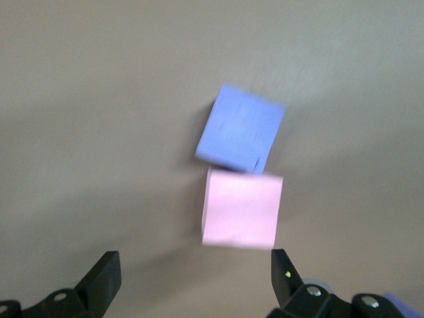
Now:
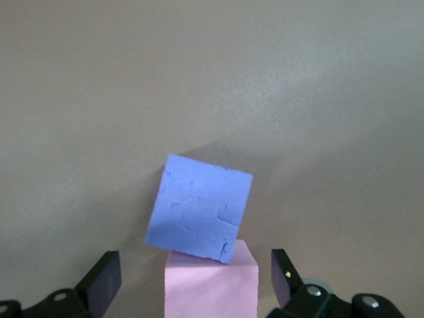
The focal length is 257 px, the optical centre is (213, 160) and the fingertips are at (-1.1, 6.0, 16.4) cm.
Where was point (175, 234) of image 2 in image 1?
[221, 148]
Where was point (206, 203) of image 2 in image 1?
[247, 127]
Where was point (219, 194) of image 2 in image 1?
[258, 121]
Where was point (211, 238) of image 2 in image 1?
[248, 155]
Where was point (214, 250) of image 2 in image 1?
[250, 164]
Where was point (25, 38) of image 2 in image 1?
out of view
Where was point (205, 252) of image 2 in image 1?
[243, 163]
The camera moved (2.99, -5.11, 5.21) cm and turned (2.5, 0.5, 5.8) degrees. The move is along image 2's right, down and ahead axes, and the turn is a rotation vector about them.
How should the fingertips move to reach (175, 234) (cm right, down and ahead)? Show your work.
In image 1: (221, 148)
Lens distortion: small
Without the rotation = (221, 148) rotated by (-2.5, -0.5, -5.8) degrees = (218, 159)
Shift in y = 159 − 234 = -75 px
Pixels from centre = 159 − 160 = -1 px
Depth = (focal length × move down − pixels from centre × move ahead) / shift = (257 × (-5.11) − (-1) × 5.21) / (-75) = (-1313.27 − (-5.21)) / (-75) = -1308.06 / (-75) = 17.4 cm
Right of the camera = (x − centre x) × depth / focal length = (175 − 213) × 17.4 / 257 = -2.6 cm
Down from the camera = (y − centre y) × depth / focal length = (234 − 160) × 17.4 / 257 = 5.0 cm
From the fingertips = (right, down, depth) − fingertips = (-2.6, 5.0, 17.4) − (-1.1, 6.0, 16.4) = (-1.5, -1.0, 1.0) cm
Between the fingers? maybe
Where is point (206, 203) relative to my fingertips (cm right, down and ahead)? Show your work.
In image 1: (247, 127)
Lens distortion: small
Without the rotation = (247, 127) rotated by (-2.5, -0.5, -5.8) degrees = (242, 135)
Shift in y = 135 − 203 = -68 px
Pixels from centre = 135 − 160 = -25 px
Depth = (focal length × move down − pixels from centre × move ahead) / shift = (257 × (-5.11) − (-25) × 5.21) / (-68) = (-1313.27 − (-130.25)) / (-68) = -1183.02 / (-68) = 17.4 cm
Right of the camera = (x − centre x) × depth / focal length = (206 − 213) × 17.4 / 257 = -0.5 cm
Down from the camera = (y − centre y) × depth / focal length = (203 − 160) × 17.4 / 257 = 2.9 cm
From the fingertips = (right, down, depth) − fingertips = (-0.5, 2.9, 17.4) − (-1.1, 6.0, 16.4) = (0.6, -3.1, 1.0) cm
Between the fingers? no
